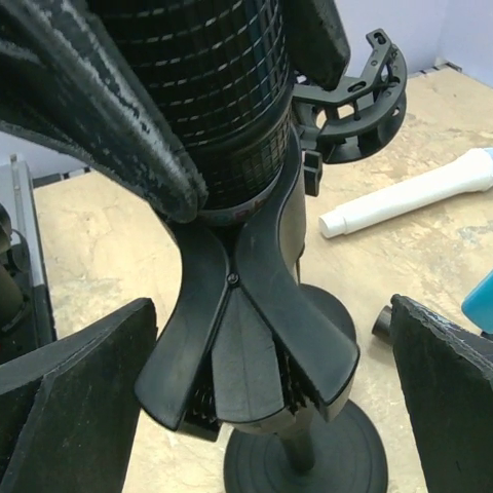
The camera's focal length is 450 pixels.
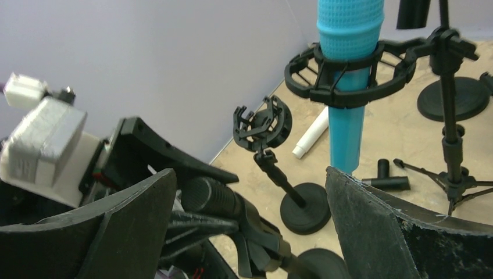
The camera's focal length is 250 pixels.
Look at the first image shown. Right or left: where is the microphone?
right
